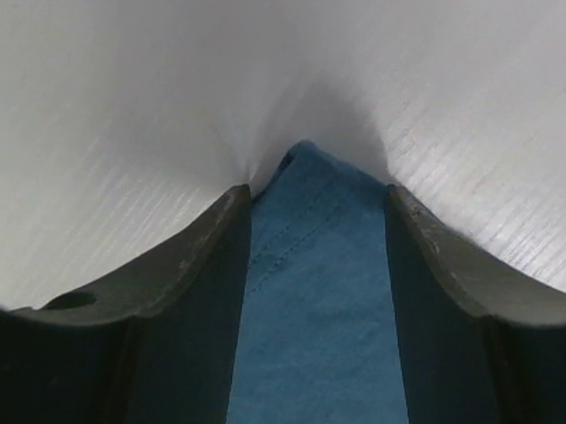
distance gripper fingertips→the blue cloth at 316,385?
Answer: 0.073 m
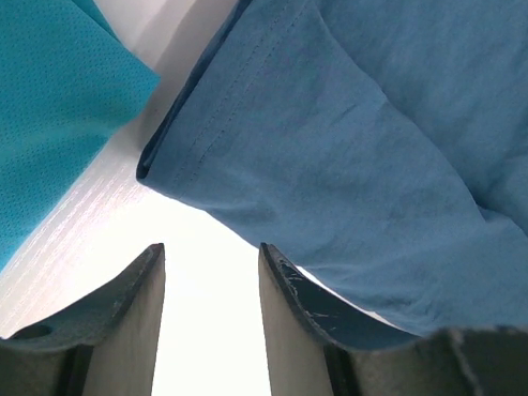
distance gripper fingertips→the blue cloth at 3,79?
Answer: 0.091 m
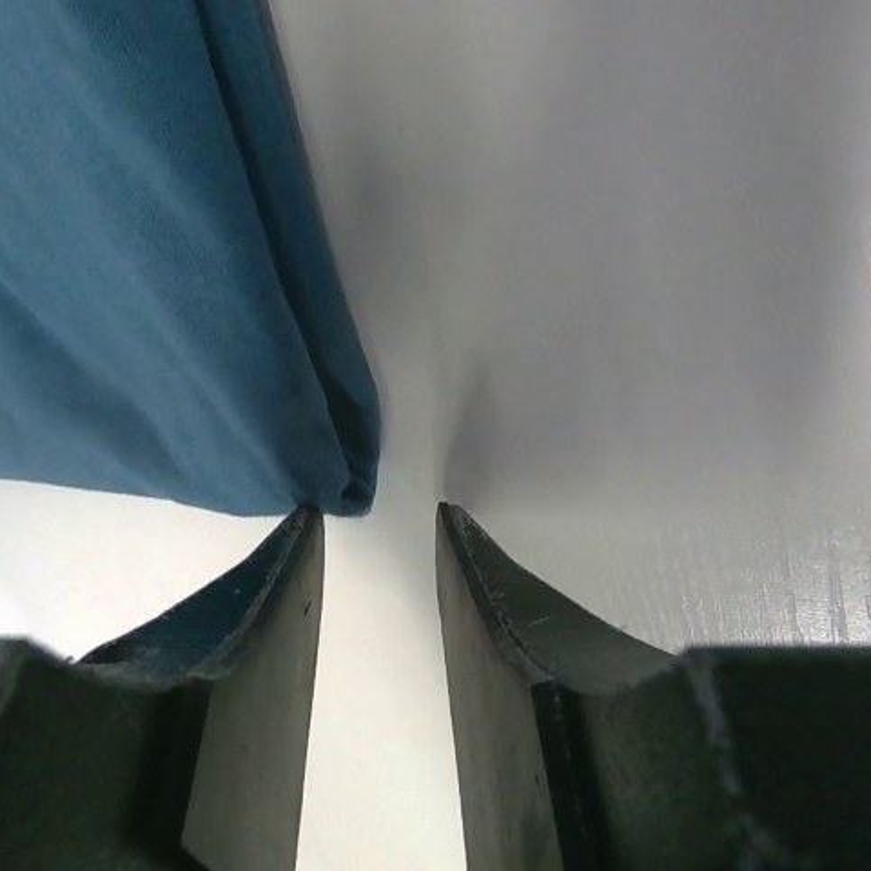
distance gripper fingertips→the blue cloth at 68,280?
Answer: 0.094 m
